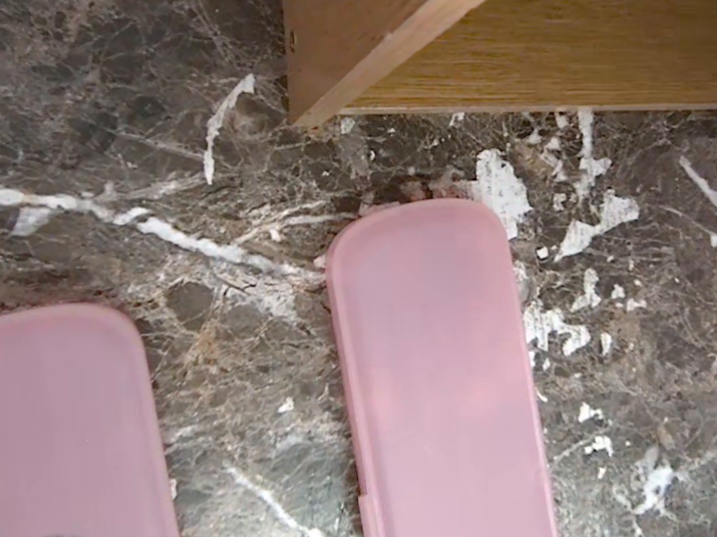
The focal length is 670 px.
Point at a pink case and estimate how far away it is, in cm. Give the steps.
Pixel: (439, 393)
Edges: (362, 516), (549, 487)
Size in the image = √((549 - 362)² + (516 - 487)²) = 189 px
Physical size ≈ 7.7 cm
Distance = focal length × physical size / size in the image = 670 × 7.7 / 189 = 27.3 cm
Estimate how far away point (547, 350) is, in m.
0.294
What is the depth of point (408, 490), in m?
0.256
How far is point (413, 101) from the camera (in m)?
0.257
